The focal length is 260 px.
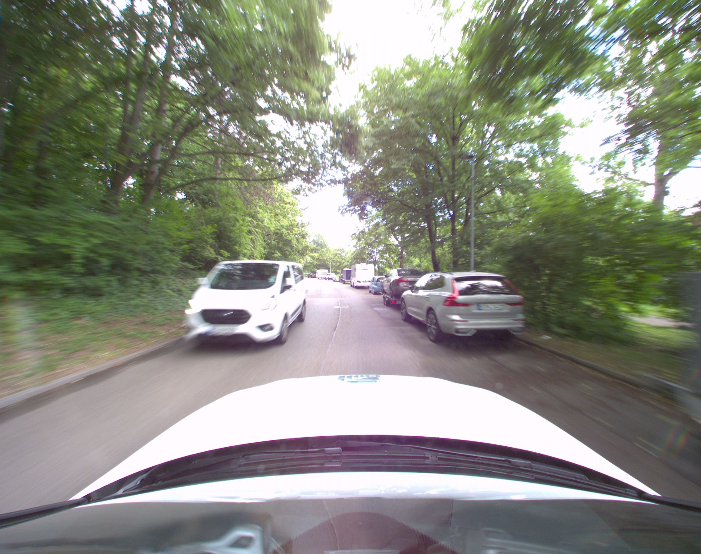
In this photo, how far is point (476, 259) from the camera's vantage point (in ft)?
34.9

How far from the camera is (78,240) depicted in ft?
18.6

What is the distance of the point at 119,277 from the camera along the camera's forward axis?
6725mm

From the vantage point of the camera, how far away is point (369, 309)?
11833mm

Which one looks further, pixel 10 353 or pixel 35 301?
pixel 35 301

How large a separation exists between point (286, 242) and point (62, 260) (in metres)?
21.6

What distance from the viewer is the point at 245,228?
48.0 ft

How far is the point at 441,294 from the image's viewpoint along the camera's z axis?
5878 mm

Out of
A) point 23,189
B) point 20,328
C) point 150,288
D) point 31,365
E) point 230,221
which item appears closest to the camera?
point 31,365

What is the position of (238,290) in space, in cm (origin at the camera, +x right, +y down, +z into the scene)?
(-273, 34, 616)

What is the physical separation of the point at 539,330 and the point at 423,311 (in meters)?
2.82

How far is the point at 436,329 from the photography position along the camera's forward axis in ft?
19.2

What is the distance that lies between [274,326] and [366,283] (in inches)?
963

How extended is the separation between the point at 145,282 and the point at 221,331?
197 inches

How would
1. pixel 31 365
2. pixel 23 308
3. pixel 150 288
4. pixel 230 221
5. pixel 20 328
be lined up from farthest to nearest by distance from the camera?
pixel 230 221
pixel 150 288
pixel 23 308
pixel 20 328
pixel 31 365

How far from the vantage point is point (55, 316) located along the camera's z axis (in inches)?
208

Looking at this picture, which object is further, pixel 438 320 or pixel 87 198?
pixel 87 198

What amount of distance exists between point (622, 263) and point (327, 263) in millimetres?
73300

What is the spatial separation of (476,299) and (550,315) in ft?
8.98

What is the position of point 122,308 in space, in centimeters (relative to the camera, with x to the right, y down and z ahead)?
(-601, 83, 678)

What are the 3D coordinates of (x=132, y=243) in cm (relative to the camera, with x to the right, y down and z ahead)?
(-618, -86, 726)

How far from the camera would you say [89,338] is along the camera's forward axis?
5122mm

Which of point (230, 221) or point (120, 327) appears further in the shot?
point (230, 221)
